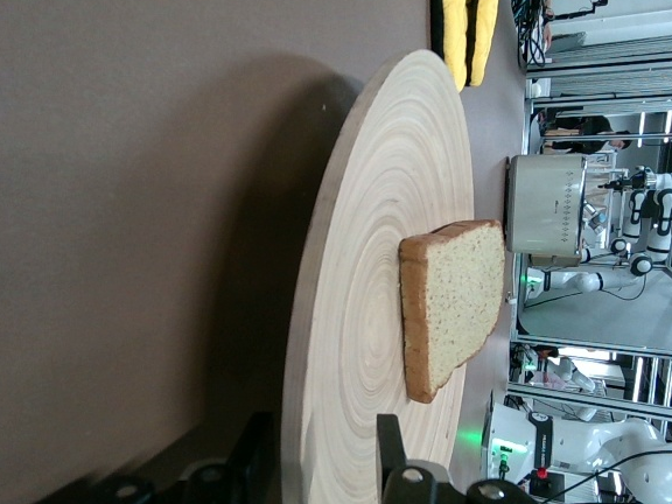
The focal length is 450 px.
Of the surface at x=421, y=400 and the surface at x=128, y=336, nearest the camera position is the surface at x=128, y=336.
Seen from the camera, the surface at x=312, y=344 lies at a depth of 13.0 centimetres.
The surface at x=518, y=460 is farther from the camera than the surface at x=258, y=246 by 81.0 centimetres.
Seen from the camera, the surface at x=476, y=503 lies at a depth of 10.2 centimetres.
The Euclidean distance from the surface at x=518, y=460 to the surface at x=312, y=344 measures 104.7 centimetres.
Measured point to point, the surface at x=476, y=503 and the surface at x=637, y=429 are 112.6 centimetres apart.
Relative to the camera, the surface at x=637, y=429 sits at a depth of 96.4 centimetres.
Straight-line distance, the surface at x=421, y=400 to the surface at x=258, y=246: 19.6 centimetres.
